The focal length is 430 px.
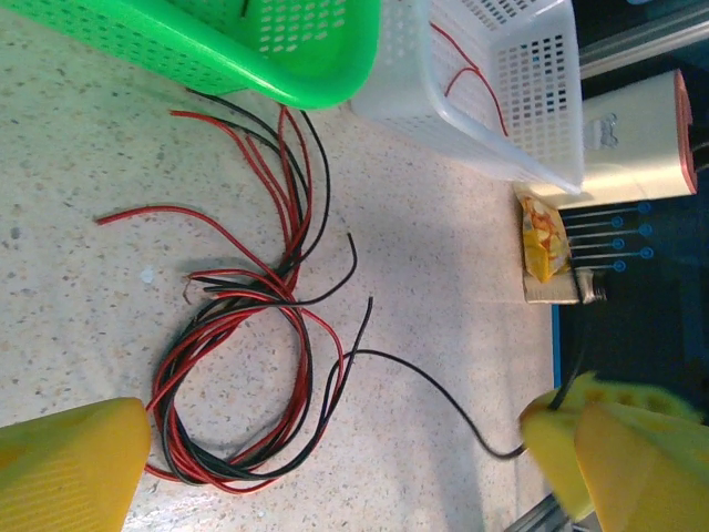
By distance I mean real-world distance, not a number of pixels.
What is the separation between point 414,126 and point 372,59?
0.389 feet

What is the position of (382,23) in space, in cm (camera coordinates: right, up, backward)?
(2.0, 17.2, -30.6)

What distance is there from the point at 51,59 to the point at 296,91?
127mm

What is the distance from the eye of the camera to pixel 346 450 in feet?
1.133

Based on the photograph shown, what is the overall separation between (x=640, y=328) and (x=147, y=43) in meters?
0.748

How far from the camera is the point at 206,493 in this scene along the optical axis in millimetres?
259

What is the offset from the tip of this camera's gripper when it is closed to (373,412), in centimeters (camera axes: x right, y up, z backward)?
(1.6, -9.3, -28.0)

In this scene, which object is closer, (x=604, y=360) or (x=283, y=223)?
(x=283, y=223)

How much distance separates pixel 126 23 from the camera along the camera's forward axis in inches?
6.34

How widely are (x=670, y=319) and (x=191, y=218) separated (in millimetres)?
701

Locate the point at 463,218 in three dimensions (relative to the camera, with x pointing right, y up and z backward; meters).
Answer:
(0.129, 0.055, -0.511)

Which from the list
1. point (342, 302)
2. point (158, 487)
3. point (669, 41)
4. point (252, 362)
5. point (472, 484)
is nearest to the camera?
point (158, 487)

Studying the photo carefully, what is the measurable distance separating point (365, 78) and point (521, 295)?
0.463m

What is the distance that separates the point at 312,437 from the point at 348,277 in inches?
4.90

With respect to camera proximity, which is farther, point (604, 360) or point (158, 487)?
point (604, 360)

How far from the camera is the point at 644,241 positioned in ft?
2.230

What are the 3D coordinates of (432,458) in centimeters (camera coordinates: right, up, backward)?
(7.9, -19.4, -43.1)

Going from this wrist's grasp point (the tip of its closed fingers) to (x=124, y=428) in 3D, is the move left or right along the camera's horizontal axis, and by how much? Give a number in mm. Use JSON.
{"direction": "left", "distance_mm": 47}

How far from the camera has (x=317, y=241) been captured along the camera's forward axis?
32.9 cm

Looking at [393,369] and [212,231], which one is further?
[393,369]

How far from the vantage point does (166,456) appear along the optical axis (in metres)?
0.236

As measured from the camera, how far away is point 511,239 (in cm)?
60.4

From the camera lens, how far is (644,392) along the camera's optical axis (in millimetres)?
179

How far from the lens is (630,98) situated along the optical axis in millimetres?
524

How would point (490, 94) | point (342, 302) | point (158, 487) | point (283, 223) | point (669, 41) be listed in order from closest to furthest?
point (158, 487) < point (283, 223) < point (342, 302) < point (490, 94) < point (669, 41)

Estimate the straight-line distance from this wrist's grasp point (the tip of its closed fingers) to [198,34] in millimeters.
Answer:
162

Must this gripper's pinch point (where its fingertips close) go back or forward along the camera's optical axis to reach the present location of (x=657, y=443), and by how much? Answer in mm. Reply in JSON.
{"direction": "back", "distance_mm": 23}
